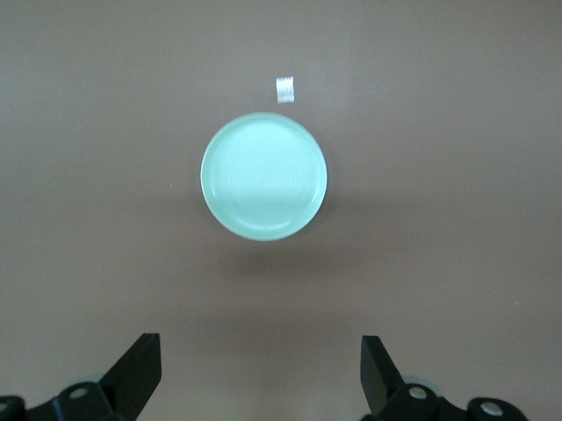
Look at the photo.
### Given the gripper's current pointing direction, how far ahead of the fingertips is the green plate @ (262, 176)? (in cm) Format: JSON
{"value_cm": 35.8}

